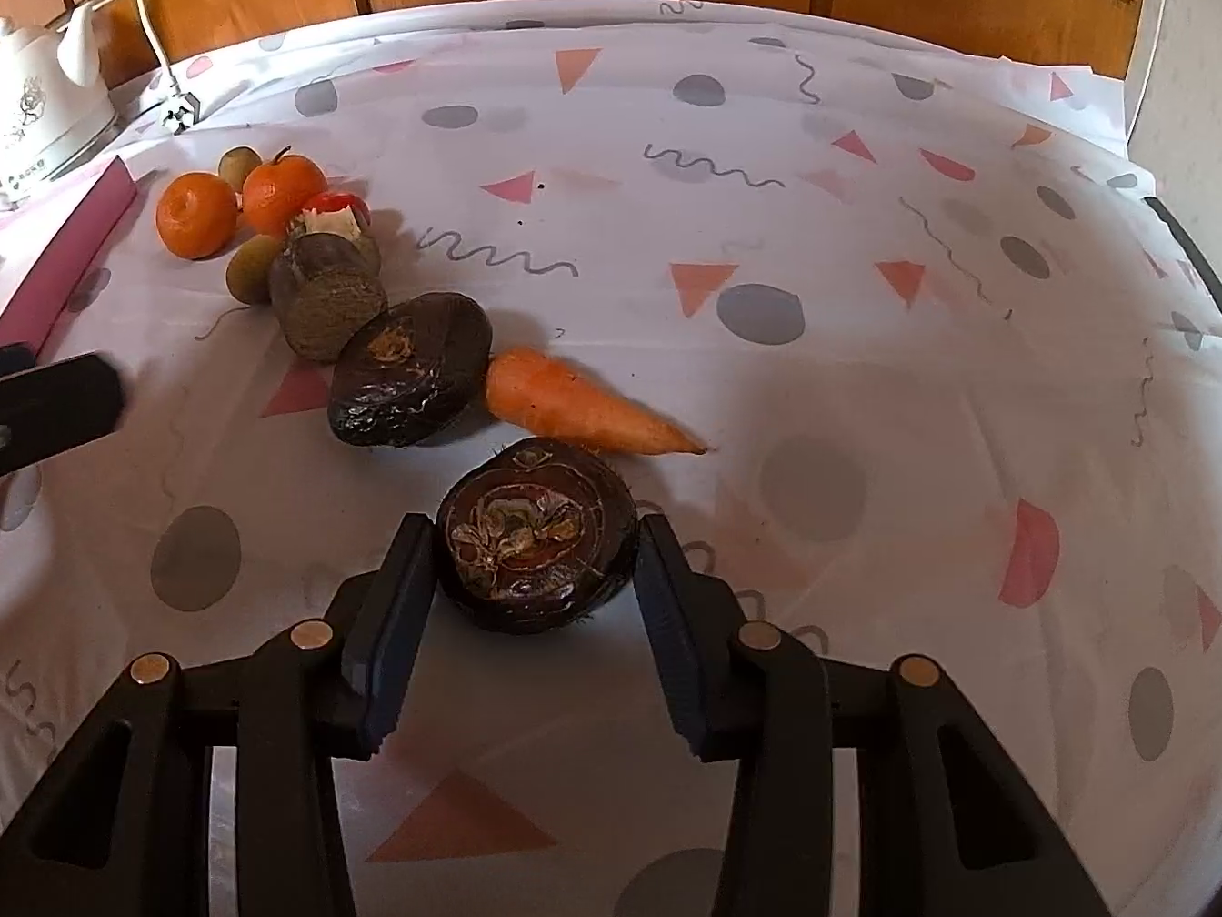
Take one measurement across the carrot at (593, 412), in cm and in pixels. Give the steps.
True span ≈ 6.0 cm
Edge pixels: (485, 373), (705, 453)
Apparent span = √((705 − 485)² + (453 − 373)²) = 234 px
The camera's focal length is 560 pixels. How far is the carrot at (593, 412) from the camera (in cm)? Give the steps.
Distance from the camera = focal length × true span ÷ apparent span = 560 × 6.0 ÷ 234 = 14.4 cm
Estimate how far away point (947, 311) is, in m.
0.169
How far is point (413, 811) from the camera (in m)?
0.088
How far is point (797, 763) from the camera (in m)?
0.049
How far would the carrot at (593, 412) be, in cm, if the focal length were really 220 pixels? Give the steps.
Distance from the camera = focal length × true span ÷ apparent span = 220 × 6.0 ÷ 234 = 5.6 cm
